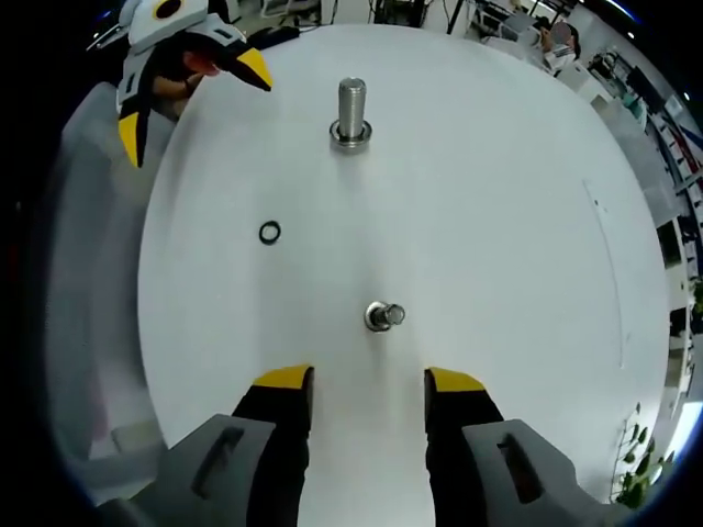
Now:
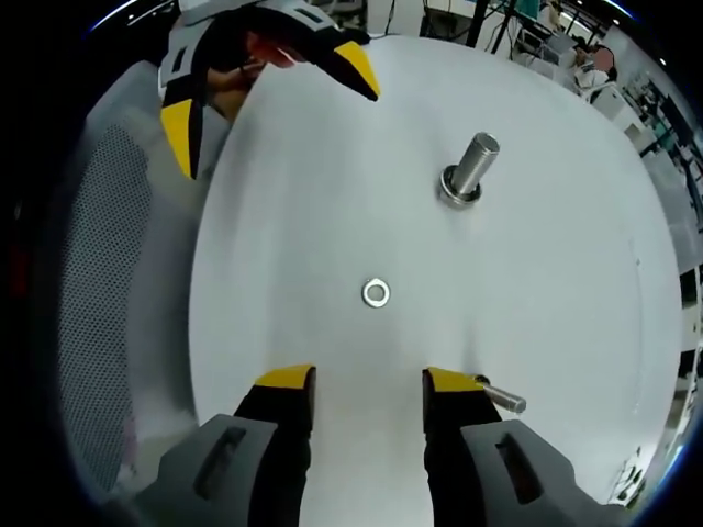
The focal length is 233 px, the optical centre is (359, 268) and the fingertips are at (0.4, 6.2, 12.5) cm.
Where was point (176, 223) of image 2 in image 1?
[129, 212]
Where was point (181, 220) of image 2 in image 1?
[131, 209]
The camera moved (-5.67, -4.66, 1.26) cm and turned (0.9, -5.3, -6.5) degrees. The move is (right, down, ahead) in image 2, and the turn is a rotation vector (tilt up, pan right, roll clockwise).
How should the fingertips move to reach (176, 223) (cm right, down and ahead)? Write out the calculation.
In image 1: (129, 212)
Lens distortion: too large to triangulate
Depth ≈ 16.9 cm
Right of the camera ≈ -17.5 cm
Down from the camera ≈ -4.3 cm
From the fingertips = (right, down, depth) − fingertips = (-17.5, -4.3, 16.9) − (0.4, 6.2, 12.5) = (-17.9, -10.5, 4.4) cm
Is that point where the fingertips would close? no
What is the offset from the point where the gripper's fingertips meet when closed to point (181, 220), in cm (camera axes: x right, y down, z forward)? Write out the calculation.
In image 1: (131, 209)
Lens distortion: too large to triangulate
Depth ≈ 17.3 cm
Right of the camera ≈ -17.1 cm
Down from the camera ≈ -4.7 cm
From the fingertips = (right, down, depth) − fingertips = (-17.1, -4.7, 17.3) − (0.4, 6.2, 12.5) = (-17.5, -10.9, 4.8) cm
Is that point where the fingertips would close? no
